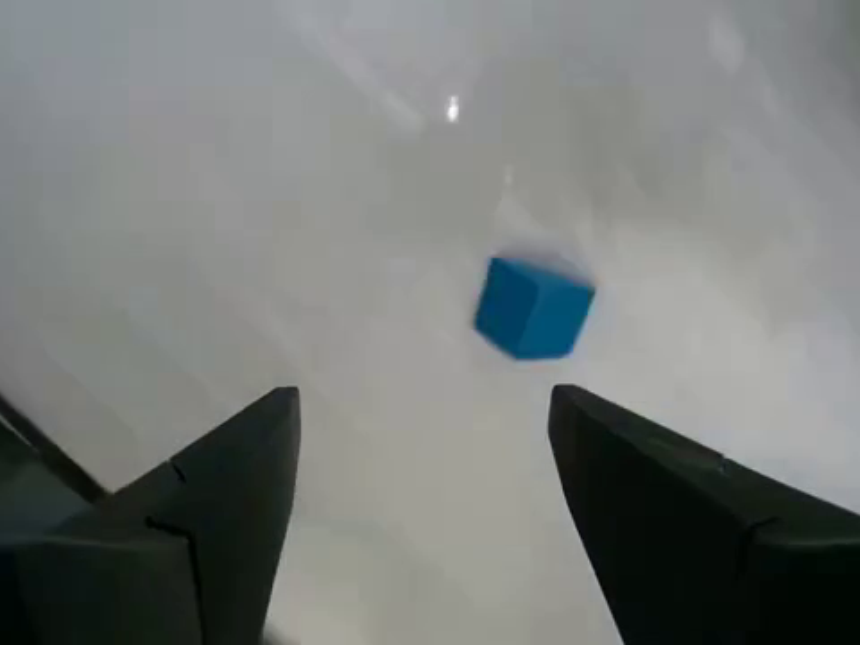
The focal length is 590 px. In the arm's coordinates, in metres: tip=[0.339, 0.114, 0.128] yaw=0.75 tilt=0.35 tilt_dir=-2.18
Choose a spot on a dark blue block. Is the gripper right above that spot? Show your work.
Dark blue block: at (536, 301)
Spot straight below the gripper: (528, 233)
Gap right in the image ≈ 0.007 m
Gap up in the image ≈ -0.020 m
Image right, in the arm's axes = (cos(yaw), sin(yaw)) = (cos(0.75), sin(0.75)) = (0.732, 0.682)
Image up, in the arm's axes = (-sin(yaw), cos(yaw)) = (-0.682, 0.732)
Move = gap right × image right + gap up × image up = 0.007 × (0.732, 0.682) + (-0.020) × (-0.682, 0.732) = (0.019, -0.010) m
New position = tip + move = (0.339, 0.114) + (0.019, -0.010) = (0.358, 0.104) m
Length of the move = √(0.019² + (-0.010)²) = 0.021 m
Lined up (within 0.02 m)? 0.021 ≥ 0.02, so no
